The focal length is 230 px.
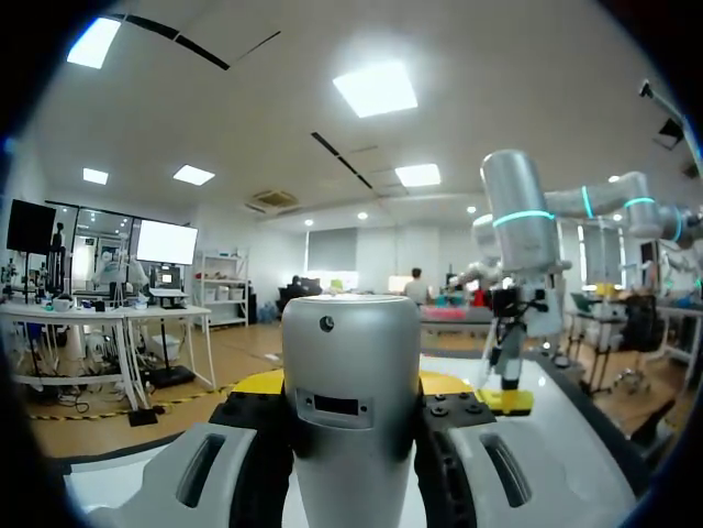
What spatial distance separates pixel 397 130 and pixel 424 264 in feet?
11.33

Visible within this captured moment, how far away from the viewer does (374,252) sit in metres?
5.51

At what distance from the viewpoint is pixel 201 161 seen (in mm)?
2481

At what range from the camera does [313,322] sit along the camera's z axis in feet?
0.23

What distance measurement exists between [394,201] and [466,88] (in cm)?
276.3

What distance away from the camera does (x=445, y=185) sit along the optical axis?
137.16 inches

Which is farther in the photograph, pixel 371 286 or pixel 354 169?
pixel 371 286

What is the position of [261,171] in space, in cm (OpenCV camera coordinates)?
(-142.0, -151.2, 305.2)

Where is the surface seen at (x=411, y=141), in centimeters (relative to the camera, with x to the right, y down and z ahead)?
(64.1, -153.7, 238.3)

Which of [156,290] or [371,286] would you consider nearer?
[156,290]

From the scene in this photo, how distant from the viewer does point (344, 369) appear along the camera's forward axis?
67 mm

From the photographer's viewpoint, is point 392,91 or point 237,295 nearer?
point 392,91

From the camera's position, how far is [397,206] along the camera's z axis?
14.246 feet

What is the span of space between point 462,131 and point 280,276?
17.223 feet

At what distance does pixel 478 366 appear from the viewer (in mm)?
575

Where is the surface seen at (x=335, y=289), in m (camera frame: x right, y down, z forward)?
(-0.231, 0.194, 2.529)

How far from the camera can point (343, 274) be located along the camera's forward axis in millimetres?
5643

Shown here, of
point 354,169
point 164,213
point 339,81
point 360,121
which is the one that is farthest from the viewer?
point 164,213

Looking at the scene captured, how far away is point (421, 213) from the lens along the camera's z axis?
15.313 feet

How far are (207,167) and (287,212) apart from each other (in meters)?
2.41

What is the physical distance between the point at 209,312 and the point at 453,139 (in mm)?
3040

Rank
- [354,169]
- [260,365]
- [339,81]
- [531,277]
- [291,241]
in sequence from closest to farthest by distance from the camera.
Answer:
[531,277] < [339,81] < [260,365] < [354,169] < [291,241]

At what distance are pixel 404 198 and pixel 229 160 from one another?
9.766ft
